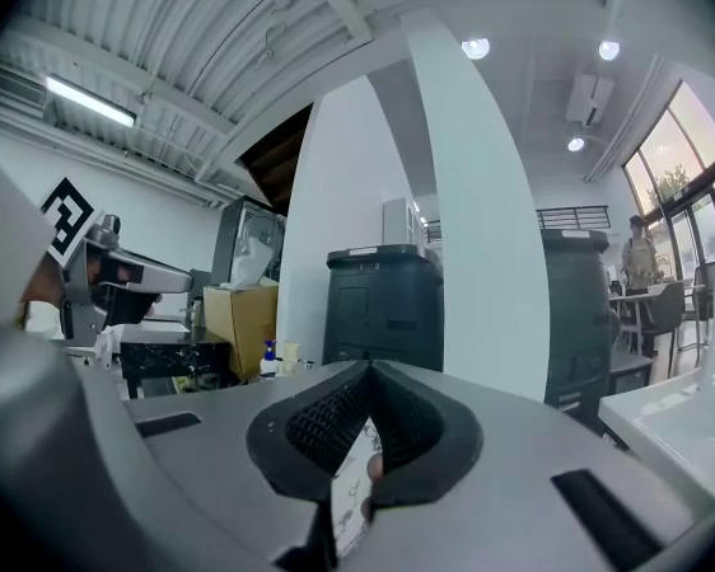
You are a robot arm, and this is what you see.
how about the spot at x=534, y=273, is it farther than 60 cm from the camera
(yes/no)

no

Is the spot at x=416, y=109 more distant from the camera than 500 cm? (yes/no)

no

State how much farther from the camera the spot at x=377, y=122 is than the spot at x=322, y=97. Give it in centimetres. Tell me briefly.

The spot at x=377, y=122 sits 92 cm further back.

What is the distance between the camera and the spot at x=271, y=337, in centimetres? Tell me briefly.

Approximately 102 cm.

depth of the spot at x=229, y=162
Give it in centimetres. Tell me briefly.

I'd estimate 190 cm.

How far from the camera would you say the spot at x=232, y=240 is, in centimetres? Tell me briefly.

The camera is 156 cm from the spot at x=232, y=240.

